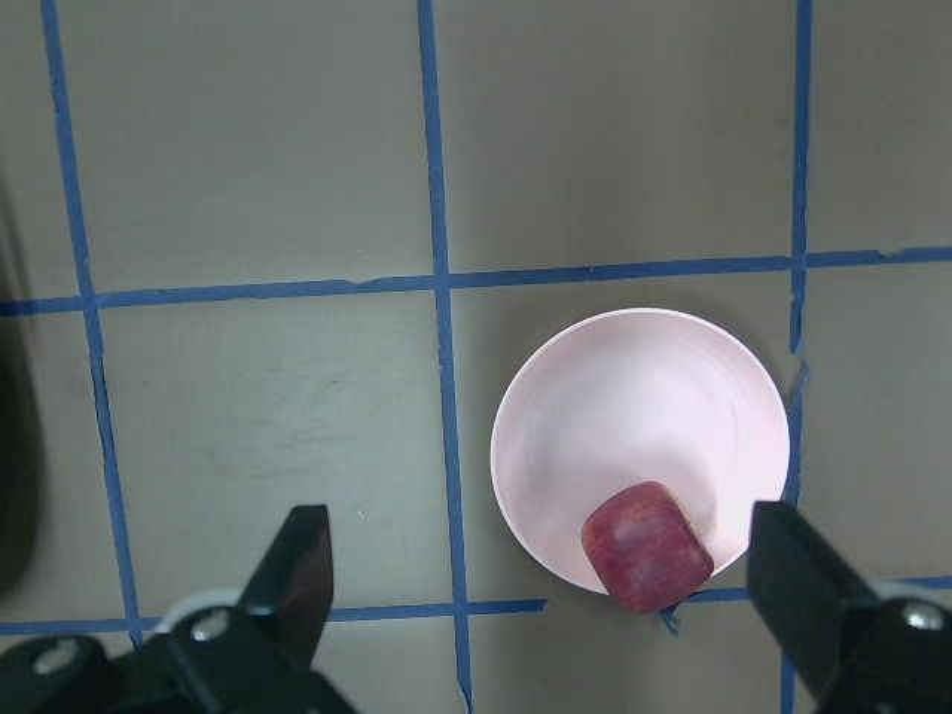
To head to the bowl at (640,394), should the apple at (649,558) move down or up in the image?
=> up
Does the apple at (649,558) exceed the width that fits between gripper fingers opened to 4 cm?
=> yep
